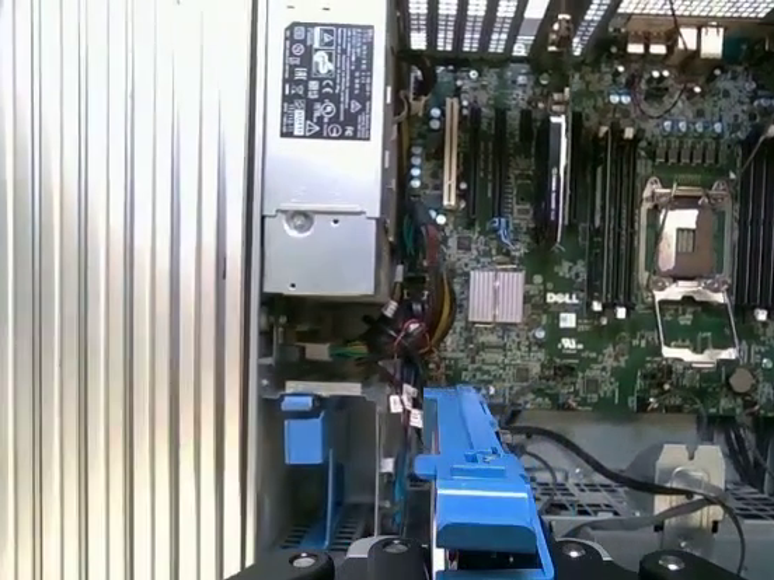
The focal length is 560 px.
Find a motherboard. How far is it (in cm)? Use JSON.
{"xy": [612, 213], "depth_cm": 45.9}
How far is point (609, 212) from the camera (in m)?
0.459
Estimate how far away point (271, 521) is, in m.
0.356
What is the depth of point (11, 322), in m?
0.507
